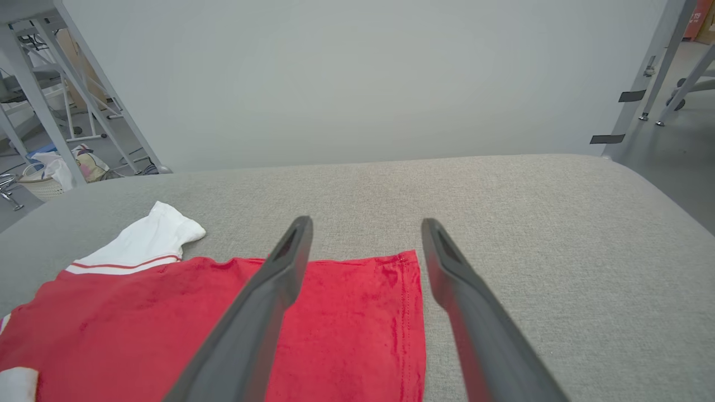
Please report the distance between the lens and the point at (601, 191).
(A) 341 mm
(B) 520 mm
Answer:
A
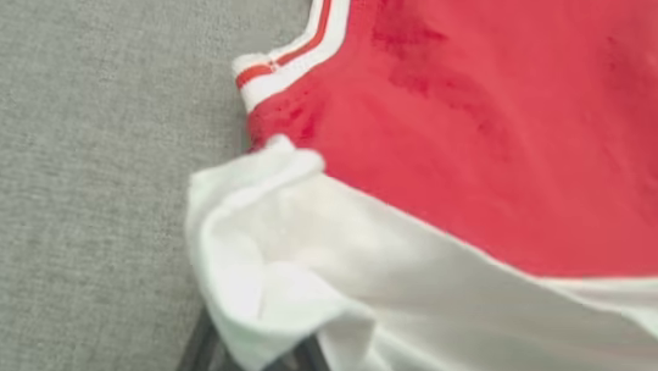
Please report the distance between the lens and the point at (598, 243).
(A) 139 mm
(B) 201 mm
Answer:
B
